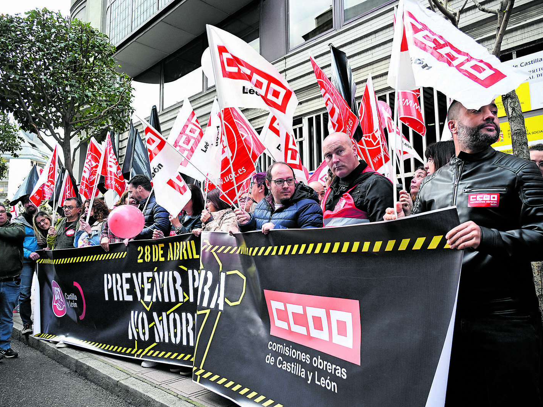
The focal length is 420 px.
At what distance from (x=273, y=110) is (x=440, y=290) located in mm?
2740

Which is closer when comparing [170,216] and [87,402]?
[87,402]

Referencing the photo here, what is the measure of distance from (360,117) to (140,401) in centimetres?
480

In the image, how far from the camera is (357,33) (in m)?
9.90

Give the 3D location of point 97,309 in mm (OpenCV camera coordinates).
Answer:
(-2098, 1285, 5125)

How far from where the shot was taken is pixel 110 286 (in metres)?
4.96

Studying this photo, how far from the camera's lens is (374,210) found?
111 inches

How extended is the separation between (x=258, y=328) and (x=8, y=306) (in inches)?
176

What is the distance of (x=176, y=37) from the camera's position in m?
15.7

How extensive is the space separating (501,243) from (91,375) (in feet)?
14.0

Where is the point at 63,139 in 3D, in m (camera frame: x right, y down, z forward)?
(-7.55, -2.34, 15.46)

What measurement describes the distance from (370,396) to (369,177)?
1.45 metres

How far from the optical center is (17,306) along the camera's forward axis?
9.23 metres

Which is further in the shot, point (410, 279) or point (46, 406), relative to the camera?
point (46, 406)

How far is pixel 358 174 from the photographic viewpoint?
308 cm

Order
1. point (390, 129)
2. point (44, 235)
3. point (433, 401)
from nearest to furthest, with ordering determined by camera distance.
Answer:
point (433, 401), point (390, 129), point (44, 235)

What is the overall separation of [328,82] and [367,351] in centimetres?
397

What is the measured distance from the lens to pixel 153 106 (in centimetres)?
797

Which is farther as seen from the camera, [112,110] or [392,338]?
[112,110]

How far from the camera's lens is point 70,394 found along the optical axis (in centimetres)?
405

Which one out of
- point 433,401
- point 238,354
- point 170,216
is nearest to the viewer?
point 433,401

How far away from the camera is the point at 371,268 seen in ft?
7.48

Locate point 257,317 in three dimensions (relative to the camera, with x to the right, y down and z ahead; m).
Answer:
(-0.10, 0.84, 3.12)
